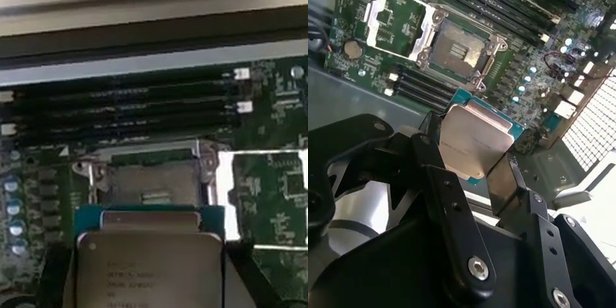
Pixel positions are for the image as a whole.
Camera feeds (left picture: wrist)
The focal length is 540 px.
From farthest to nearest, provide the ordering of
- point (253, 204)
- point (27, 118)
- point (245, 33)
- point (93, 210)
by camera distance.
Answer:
point (253, 204), point (27, 118), point (245, 33), point (93, 210)

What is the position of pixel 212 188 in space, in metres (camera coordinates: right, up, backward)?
(0.037, -0.021, -0.352)

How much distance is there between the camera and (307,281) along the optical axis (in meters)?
0.376

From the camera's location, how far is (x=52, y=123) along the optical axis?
0.346 metres

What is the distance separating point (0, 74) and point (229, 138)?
19.3cm

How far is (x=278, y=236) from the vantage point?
1.213 feet

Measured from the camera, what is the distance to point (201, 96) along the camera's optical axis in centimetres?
35.1

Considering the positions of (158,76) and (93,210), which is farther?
(158,76)

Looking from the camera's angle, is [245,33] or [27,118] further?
[27,118]

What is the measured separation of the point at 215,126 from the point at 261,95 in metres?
0.037

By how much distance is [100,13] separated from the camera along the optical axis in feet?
1.182

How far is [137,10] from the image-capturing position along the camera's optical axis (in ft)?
1.184

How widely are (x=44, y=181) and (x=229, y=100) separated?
0.424ft

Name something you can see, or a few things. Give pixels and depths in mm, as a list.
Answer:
- cpu [147,294]: 162 mm

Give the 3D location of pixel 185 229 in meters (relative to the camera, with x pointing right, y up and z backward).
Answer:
(0.009, -0.022, -0.162)

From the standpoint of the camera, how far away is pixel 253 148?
0.360m

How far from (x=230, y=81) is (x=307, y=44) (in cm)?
14.2

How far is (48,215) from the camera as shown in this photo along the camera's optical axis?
35.1 centimetres
